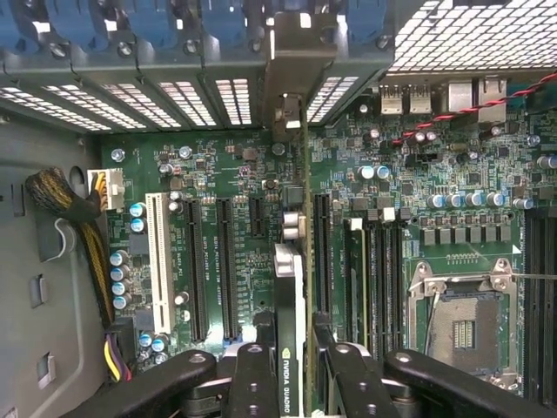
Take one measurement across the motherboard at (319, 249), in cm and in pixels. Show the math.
Actual size ≈ 27.5 cm
Edge pixels: (110, 249), (524, 249)
Apparent size = 524 - 110 = 414 px
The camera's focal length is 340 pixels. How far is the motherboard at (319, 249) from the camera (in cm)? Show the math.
Distance from the camera = focal length × actual size / apparent size = 340 × 27.5 / 414 = 22.6 cm
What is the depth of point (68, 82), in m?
0.116
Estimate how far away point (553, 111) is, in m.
0.228
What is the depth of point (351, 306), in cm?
22.5
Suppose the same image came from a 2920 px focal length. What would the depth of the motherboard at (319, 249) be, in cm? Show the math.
Distance from the camera = focal length × actual size / apparent size = 2920 × 27.5 / 414 = 194.0 cm
